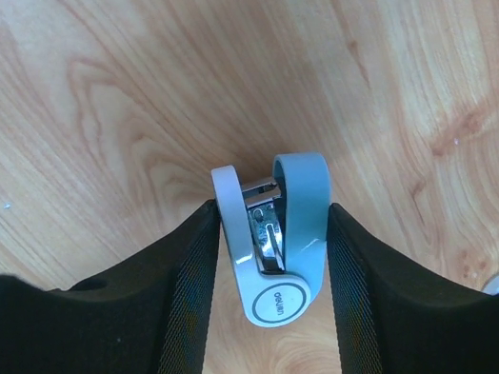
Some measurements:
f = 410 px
grip width for the round logo located at (279, 303) (meters) ... 0.02
